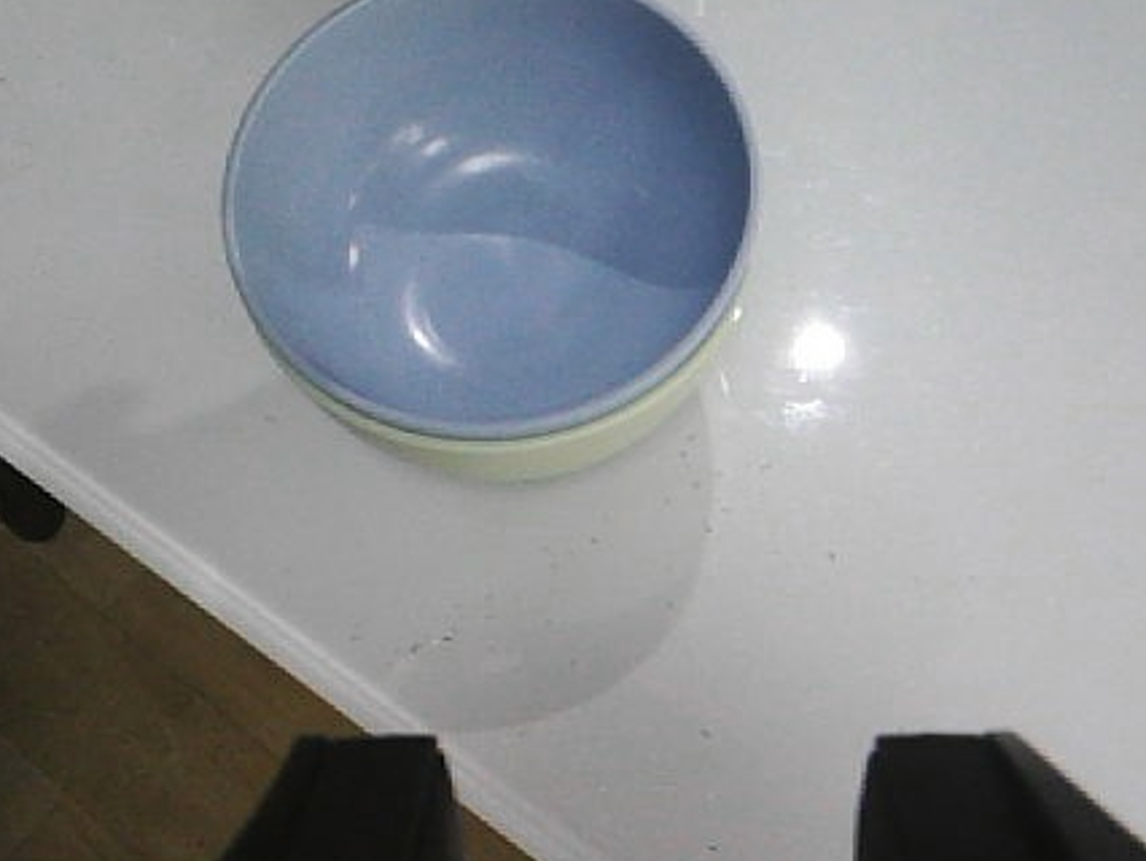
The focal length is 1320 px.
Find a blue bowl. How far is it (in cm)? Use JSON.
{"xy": [488, 195], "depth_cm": 39.4}
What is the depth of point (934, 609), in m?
0.36
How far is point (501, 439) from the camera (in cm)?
32.3
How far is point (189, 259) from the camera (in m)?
0.42
